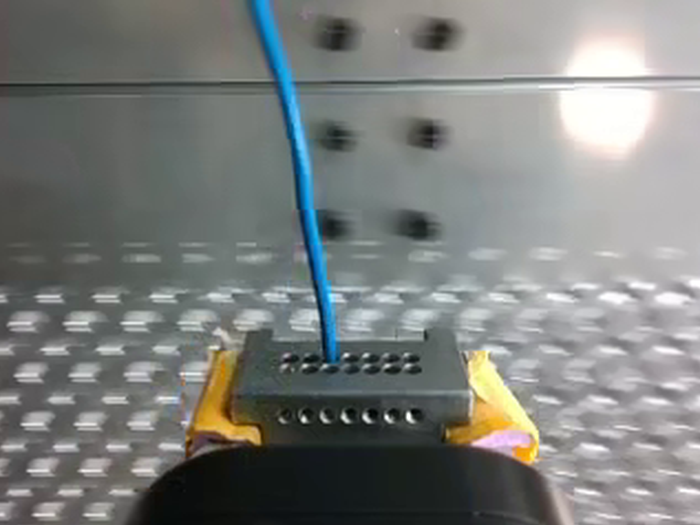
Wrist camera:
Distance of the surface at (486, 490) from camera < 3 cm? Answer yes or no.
no
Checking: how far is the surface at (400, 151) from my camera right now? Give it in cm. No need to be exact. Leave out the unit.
22
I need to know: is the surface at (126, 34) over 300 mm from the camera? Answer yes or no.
no
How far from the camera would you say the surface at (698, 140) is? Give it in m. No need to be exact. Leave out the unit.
0.22
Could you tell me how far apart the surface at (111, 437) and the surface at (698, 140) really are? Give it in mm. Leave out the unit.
230
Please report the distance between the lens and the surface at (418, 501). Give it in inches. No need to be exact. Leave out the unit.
3
